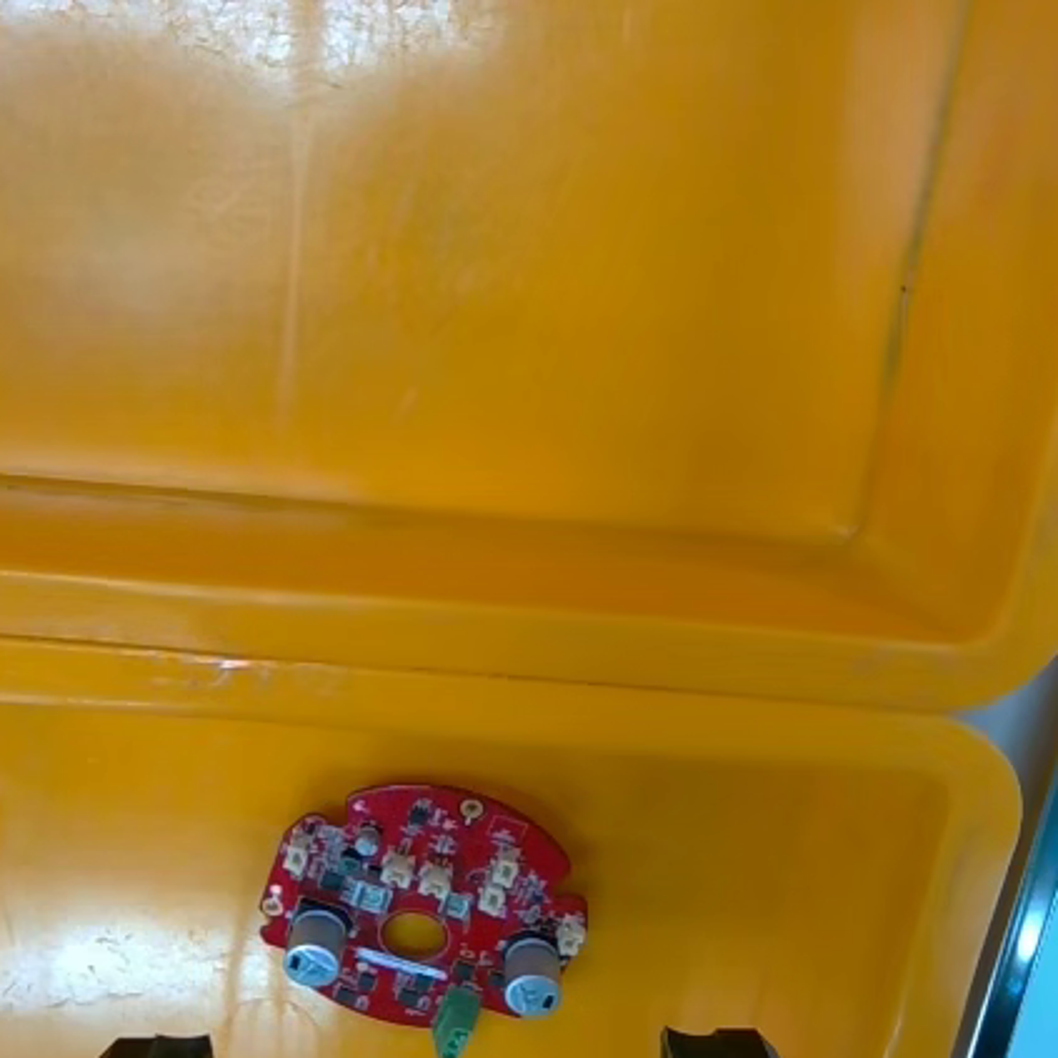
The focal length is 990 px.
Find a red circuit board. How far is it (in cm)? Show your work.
Position in the image: (486, 879)
Edges: (261, 904), (584, 904)
Size in pixels = 584 - 261 = 323 px
Real size: about 9.3 cm
Distance from the camera = focal length * real size / size in pixels = 990 * 9.3 / 323 = 28.5 cm
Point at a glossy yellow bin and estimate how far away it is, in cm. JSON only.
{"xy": [31, 861], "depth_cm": 28.7}
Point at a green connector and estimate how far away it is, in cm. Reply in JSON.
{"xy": [456, 1016], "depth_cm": 28.9}
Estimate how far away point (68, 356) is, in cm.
24.8
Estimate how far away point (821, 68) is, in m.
0.23
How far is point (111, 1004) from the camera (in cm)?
30.2
